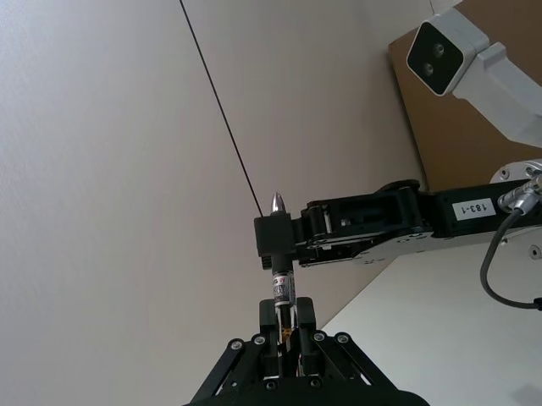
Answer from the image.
### Camera-to-spot at [269, 79] range? Report lengths in cm.
62.5cm

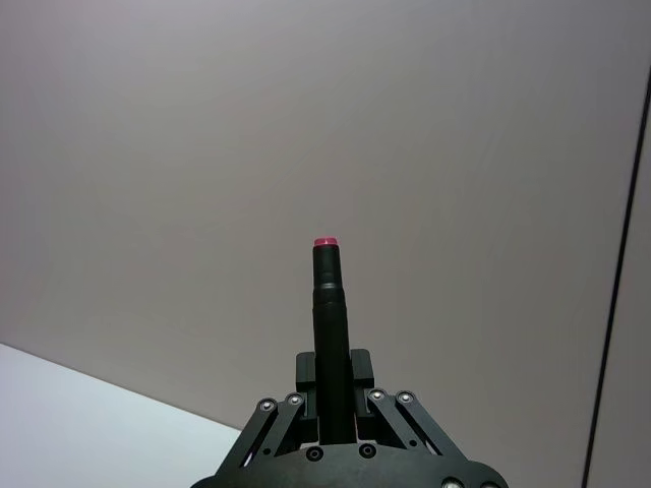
### Camera-to-spot at [124, 120] range? Report lengths in cm.
56.7cm

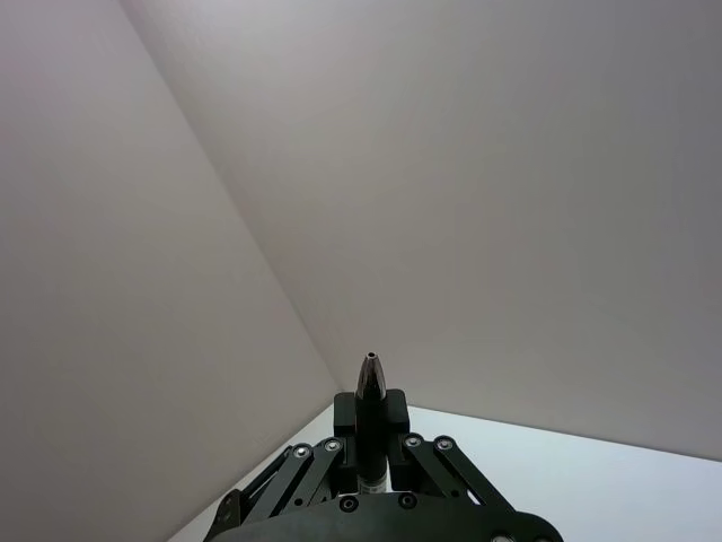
### Camera-to-spot at [322, 386] range? Report lengths in cm.
101.8cm

